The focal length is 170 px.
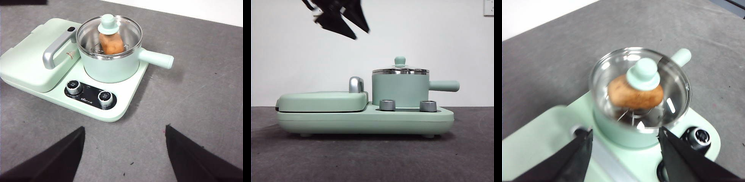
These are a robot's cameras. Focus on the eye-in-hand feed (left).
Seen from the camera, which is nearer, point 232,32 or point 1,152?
point 1,152

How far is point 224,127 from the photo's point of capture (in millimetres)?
416

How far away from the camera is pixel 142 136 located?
40.4 centimetres

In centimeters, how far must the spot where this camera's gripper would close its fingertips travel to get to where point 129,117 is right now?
31.3

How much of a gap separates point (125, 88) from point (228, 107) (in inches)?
10.80

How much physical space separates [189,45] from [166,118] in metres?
0.31

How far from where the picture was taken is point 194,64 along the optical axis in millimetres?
546

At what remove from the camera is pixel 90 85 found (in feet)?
1.40

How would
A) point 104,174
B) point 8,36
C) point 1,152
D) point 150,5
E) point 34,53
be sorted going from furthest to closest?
point 150,5 → point 8,36 → point 34,53 → point 1,152 → point 104,174

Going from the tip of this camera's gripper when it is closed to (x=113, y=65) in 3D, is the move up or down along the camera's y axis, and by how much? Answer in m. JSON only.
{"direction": "up", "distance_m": 0.085}

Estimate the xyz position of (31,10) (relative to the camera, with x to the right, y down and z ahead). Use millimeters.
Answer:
(-406, -350, 748)

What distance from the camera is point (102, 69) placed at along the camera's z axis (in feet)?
1.29

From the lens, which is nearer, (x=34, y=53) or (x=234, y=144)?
(x=234, y=144)

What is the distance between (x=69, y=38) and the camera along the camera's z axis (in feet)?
1.42

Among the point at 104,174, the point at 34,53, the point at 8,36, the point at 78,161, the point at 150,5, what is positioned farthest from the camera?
the point at 150,5

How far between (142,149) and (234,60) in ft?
1.38

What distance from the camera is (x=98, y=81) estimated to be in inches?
17.06

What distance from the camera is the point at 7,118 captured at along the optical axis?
433mm

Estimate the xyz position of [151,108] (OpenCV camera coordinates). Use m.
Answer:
(0.070, 0.048, 0.448)

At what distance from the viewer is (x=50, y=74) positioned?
1.333 feet

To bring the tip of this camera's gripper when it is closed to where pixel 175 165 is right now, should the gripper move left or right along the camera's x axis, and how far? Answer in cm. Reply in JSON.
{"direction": "right", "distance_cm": 3.0}

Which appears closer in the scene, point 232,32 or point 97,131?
point 97,131

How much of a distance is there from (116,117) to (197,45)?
40.8 cm

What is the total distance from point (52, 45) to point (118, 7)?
1.530 ft

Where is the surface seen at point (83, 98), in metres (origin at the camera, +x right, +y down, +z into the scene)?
(-0.096, 0.019, 0.401)

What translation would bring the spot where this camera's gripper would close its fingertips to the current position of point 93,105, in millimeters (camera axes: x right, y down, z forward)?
(-73, 5, 266)

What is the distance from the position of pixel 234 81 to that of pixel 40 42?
0.56 m
